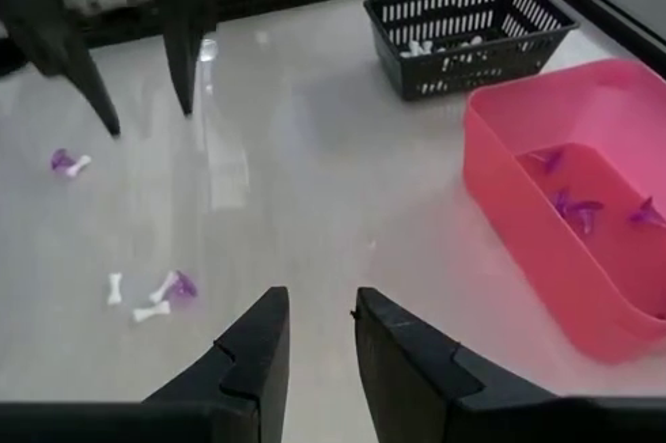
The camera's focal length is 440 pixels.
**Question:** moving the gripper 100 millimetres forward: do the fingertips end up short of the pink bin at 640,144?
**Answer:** yes

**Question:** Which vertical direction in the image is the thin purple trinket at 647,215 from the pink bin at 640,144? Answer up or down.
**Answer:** down

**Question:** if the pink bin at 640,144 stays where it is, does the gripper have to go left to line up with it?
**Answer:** no

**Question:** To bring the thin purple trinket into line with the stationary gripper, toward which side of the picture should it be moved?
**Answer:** left

